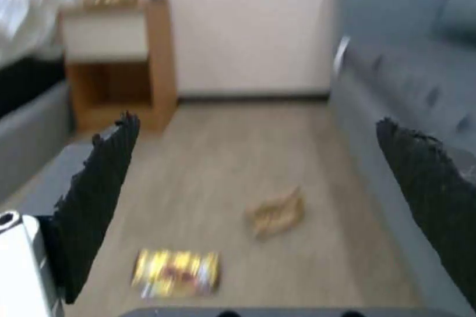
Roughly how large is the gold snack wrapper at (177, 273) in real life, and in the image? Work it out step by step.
True span ≈ 20.6 cm
Opposite edges: (133, 273), (219, 273)
Span in the image = 219 − 133 = 86 px
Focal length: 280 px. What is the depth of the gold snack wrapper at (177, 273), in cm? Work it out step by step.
Depth = focal length × true span / span in the image = 280 × 20.6 / 86 = 67.1 cm
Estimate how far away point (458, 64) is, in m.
0.73
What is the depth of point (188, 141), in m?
1.23
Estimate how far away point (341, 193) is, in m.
0.90
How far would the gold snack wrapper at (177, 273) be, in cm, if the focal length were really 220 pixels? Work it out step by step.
Depth = focal length × true span / span in the image = 220 × 20.6 / 86 = 52.7 cm
